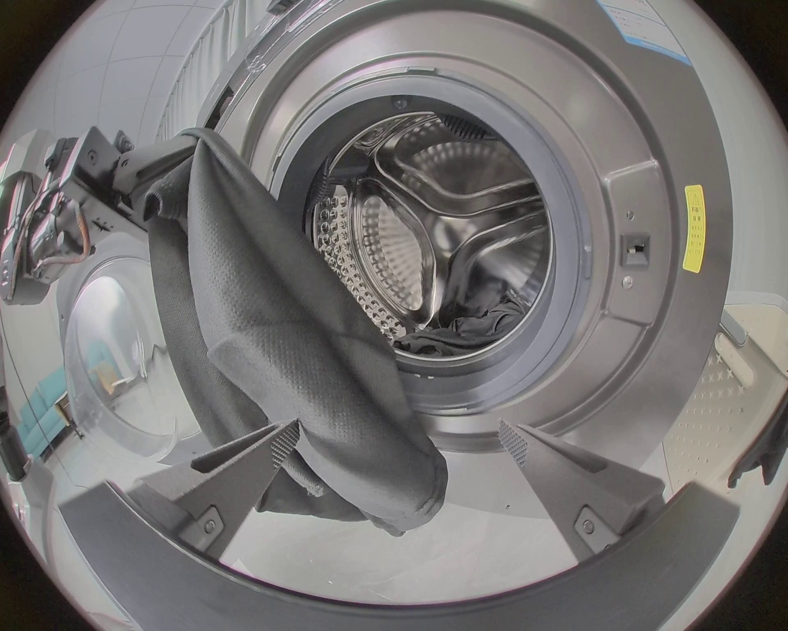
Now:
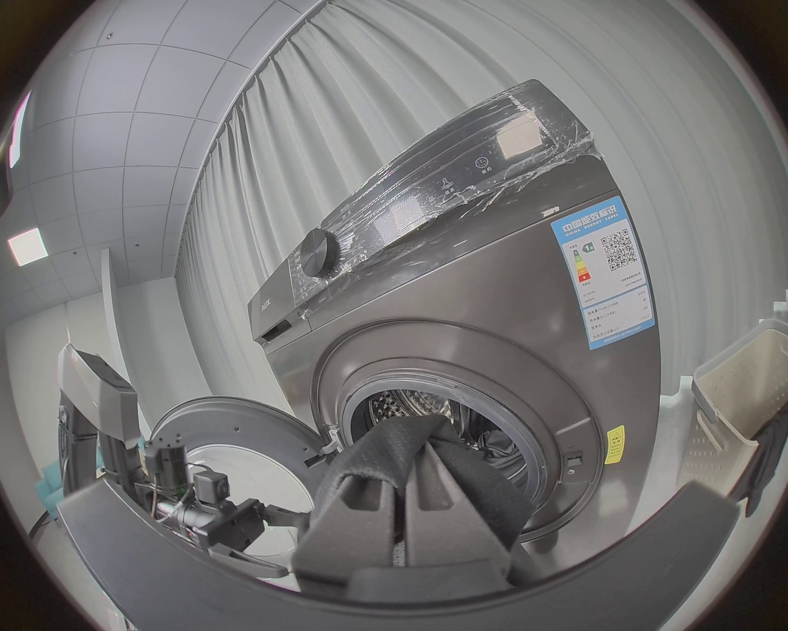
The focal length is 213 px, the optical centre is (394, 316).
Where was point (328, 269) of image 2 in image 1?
out of view
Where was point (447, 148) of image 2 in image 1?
out of view
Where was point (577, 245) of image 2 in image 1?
out of view
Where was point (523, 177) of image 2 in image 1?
out of view
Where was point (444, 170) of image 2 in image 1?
out of view
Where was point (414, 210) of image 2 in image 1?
out of view
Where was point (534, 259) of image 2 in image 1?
out of view
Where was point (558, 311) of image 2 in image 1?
out of view
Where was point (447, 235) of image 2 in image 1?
out of view
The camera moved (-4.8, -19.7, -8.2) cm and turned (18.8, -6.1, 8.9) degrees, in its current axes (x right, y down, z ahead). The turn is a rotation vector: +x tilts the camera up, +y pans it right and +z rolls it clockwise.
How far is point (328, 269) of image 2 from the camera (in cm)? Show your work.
In image 1: out of view, so can't triangulate
Depth ≈ 23.7 cm
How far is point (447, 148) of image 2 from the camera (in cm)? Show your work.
In image 1: out of view, so can't triangulate
Depth ≈ 15.6 cm
